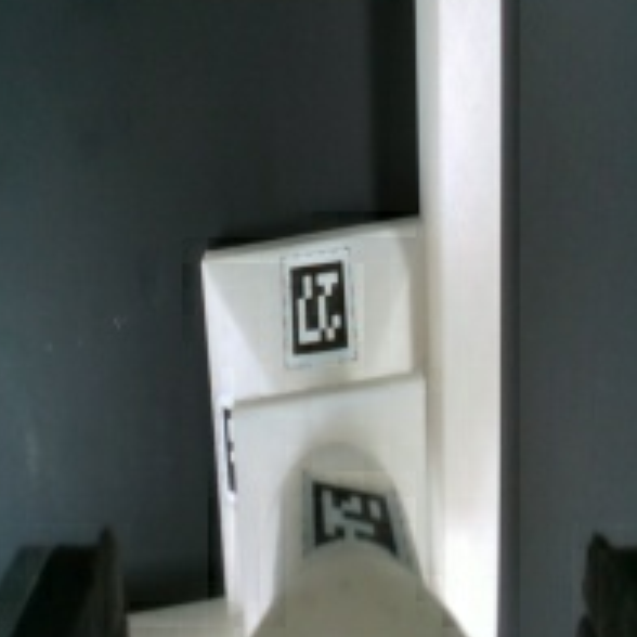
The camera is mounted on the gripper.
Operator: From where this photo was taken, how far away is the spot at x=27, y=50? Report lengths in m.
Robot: 0.186 m.
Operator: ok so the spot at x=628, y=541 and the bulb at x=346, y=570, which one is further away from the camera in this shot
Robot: The spot at x=628, y=541.
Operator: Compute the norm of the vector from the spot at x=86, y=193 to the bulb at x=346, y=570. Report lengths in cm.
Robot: 14.6 cm.
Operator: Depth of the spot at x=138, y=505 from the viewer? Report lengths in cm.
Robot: 21.4 cm.
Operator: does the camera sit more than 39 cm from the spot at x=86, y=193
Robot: No.
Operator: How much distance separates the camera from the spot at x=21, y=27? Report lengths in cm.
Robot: 18.5 cm.
